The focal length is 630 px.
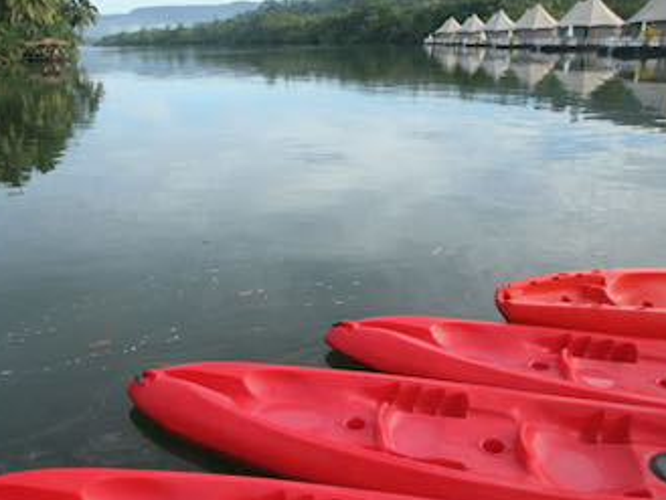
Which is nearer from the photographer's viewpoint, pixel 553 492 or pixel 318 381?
pixel 553 492

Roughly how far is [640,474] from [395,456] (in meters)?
1.40

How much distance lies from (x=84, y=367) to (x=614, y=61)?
158ft

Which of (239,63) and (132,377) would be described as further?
(239,63)

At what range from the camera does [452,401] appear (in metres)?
4.47

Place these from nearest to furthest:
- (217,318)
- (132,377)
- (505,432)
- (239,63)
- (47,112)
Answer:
(505,432) → (132,377) → (217,318) → (47,112) → (239,63)

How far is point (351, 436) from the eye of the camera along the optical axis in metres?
4.28

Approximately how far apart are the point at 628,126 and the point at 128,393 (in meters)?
18.1

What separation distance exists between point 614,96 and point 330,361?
24.4 metres

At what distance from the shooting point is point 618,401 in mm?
4644

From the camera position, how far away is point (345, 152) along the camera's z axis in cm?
1516

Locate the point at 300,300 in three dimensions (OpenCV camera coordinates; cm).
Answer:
(-38, 55, 712)

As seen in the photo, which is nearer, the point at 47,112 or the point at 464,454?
the point at 464,454

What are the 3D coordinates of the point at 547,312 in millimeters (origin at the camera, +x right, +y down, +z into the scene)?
(1906, 545, 5993)

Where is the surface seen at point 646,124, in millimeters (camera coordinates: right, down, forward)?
(9211, -3784, 19593)

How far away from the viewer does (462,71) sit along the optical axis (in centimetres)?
4047

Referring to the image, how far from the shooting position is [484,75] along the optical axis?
36939 millimetres

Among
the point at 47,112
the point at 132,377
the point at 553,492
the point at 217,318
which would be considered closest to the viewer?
the point at 553,492

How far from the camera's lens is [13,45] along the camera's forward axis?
146 ft

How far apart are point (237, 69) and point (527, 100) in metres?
27.0

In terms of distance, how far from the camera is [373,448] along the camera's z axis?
4.10m

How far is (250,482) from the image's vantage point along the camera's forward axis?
352 cm

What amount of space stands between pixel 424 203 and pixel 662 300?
4.90 m
